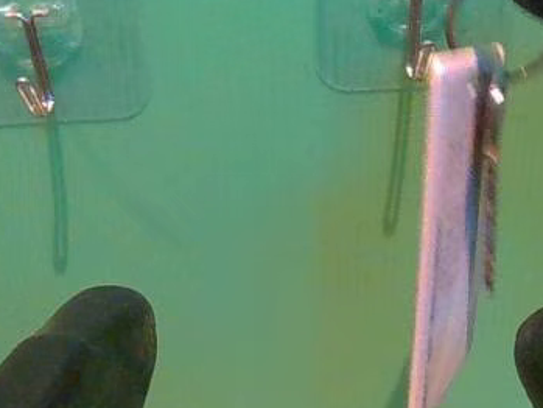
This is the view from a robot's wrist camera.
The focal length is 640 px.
[request] The surface at (109, 365) — depth?
[reply] Around 0.081 m.
[request] Say the depth of the surface at (77, 17).
[reply] It's about 0.178 m away.
[request] Compute the depth of the surface at (49, 380) in camera coordinates.
[reply] Close to 0.069 m.
[request] Estimate the distance from the camera to the surface at (137, 217).
[reply] 0.198 m or so.
[request] Report the depth value at the surface at (302, 362).
[reply] 0.220 m or so.
[request] Report the point-to-point distance between the surface at (302, 362) and the surface at (109, 365).
[reply] 0.147 m
[request] What's the z-distance of the surface at (350, 273) from the camera?
[reply] Its depth is about 0.209 m.
